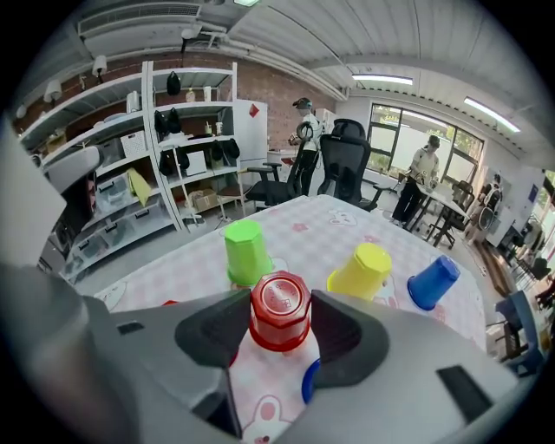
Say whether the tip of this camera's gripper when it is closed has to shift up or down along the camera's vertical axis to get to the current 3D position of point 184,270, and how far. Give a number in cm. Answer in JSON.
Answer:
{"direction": "down", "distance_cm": 2.8}

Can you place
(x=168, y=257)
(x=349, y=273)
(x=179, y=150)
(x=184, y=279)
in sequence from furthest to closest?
(x=179, y=150)
(x=168, y=257)
(x=184, y=279)
(x=349, y=273)

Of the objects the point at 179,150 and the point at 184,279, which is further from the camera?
the point at 179,150

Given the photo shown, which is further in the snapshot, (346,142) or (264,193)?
(264,193)

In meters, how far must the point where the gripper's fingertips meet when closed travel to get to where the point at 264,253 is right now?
0.074

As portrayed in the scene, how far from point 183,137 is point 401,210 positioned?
3.278 meters

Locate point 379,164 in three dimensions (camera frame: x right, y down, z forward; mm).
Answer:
(3074, -1902, 3262)

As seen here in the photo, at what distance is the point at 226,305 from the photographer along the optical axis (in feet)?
0.228

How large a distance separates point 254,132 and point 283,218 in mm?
1871

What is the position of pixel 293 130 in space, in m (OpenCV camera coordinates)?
(0.333, -2.299, 2.748)

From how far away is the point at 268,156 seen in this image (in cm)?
241.1

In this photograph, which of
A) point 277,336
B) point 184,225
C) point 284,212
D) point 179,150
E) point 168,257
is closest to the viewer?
point 277,336

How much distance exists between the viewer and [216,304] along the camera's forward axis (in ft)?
0.218

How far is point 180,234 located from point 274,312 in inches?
72.13

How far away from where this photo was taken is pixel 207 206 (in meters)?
1.604

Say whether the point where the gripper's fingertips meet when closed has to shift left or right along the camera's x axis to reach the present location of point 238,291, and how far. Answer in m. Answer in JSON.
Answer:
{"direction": "left", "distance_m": 0.025}

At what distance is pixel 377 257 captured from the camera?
0.127 metres

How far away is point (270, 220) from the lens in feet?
1.076

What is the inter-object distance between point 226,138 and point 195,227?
1.186 metres

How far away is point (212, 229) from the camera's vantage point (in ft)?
5.050

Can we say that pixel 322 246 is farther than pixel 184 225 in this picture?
No

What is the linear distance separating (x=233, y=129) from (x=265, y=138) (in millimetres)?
544

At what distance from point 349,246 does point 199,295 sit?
288 millimetres

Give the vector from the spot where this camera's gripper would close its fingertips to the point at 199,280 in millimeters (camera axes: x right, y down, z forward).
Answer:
(-127, 38, 82)

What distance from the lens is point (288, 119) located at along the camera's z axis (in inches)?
97.91

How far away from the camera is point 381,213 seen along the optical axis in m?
2.051

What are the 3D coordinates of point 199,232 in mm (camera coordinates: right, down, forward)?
(-986, 86, 1477)
